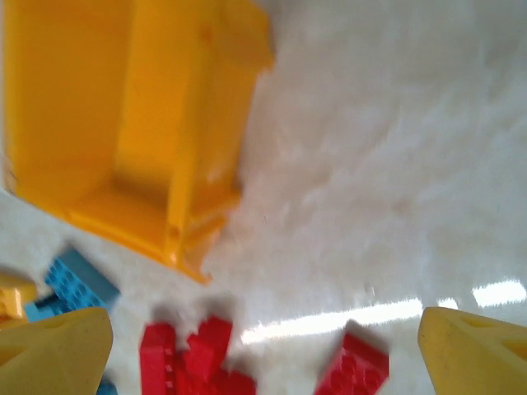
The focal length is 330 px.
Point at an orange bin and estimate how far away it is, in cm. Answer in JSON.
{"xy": [82, 99], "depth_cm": 20.6}
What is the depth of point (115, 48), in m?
0.216
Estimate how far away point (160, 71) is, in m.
0.222
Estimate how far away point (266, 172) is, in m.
0.215
